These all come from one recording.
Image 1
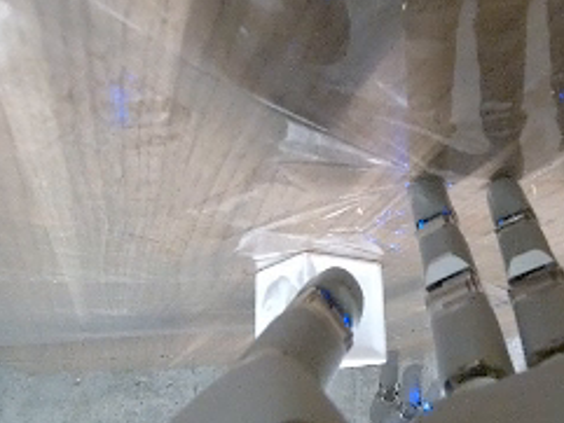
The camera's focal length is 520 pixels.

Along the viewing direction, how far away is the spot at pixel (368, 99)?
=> Around 0.118 m
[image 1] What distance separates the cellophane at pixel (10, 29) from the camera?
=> Around 0.105 m
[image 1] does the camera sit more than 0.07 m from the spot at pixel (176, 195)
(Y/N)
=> Y
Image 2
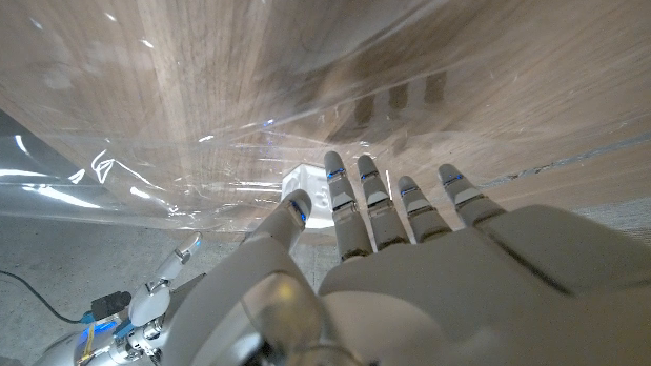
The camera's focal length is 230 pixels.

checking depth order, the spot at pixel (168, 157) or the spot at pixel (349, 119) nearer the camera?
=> The spot at pixel (349, 119)
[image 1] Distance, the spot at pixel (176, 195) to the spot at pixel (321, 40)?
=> Around 0.078 m
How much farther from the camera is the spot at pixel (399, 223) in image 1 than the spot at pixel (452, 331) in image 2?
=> 0.130 m
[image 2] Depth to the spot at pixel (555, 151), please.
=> Around 0.227 m
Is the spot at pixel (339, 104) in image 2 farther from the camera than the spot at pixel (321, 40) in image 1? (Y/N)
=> Y
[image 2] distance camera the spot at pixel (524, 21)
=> Around 0.110 m
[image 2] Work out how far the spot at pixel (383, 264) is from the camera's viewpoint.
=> Around 0.066 m
